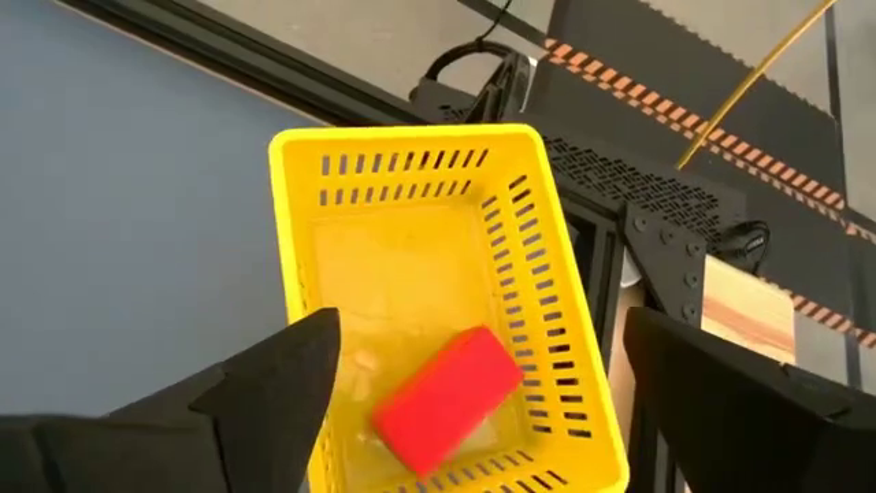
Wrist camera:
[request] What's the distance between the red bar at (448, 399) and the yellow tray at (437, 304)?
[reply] Approx. 5 centimetres
